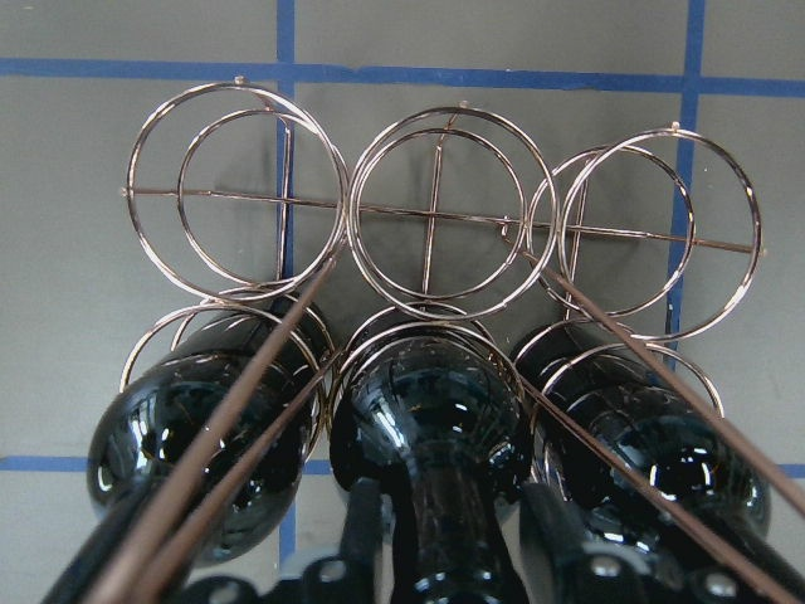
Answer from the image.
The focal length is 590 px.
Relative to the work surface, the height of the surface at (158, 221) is 0.000 meters.
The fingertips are 0.202 meters off the work surface.
